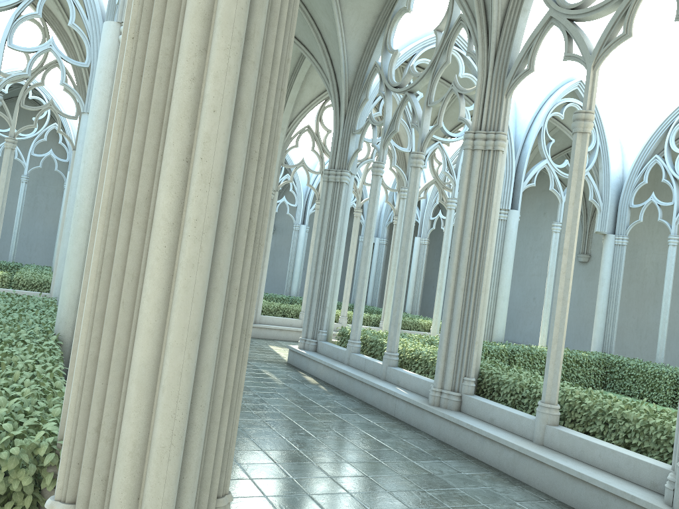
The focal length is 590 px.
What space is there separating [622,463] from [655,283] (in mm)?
15766

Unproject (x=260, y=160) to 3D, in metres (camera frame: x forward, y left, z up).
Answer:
(2.57, 0.35, 0.41)

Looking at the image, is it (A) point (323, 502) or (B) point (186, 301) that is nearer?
(B) point (186, 301)

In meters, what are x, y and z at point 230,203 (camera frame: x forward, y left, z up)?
(2.39, 0.44, 0.21)

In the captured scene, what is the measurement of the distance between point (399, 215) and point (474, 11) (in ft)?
17.6

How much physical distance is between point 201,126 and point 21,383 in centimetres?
248

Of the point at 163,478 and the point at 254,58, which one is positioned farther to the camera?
the point at 254,58

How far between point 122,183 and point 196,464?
117 centimetres

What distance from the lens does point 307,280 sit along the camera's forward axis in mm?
16959

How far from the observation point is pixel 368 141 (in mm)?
12430

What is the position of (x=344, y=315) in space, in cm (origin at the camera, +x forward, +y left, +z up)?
(1745, -15, -182)

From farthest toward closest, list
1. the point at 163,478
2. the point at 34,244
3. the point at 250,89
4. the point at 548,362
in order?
1. the point at 34,244
2. the point at 548,362
3. the point at 250,89
4. the point at 163,478

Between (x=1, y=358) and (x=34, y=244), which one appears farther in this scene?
(x=34, y=244)

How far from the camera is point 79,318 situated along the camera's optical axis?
2712mm

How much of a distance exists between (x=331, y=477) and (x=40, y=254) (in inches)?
929

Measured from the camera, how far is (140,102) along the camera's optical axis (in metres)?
2.35

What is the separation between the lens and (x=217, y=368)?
245cm

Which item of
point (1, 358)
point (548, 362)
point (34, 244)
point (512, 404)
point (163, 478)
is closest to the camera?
point (163, 478)

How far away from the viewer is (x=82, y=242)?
18.9 feet

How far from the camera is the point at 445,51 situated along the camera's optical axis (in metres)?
9.41

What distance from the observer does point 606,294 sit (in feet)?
51.4

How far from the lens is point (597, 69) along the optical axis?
6614 millimetres

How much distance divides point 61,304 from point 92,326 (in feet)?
12.6
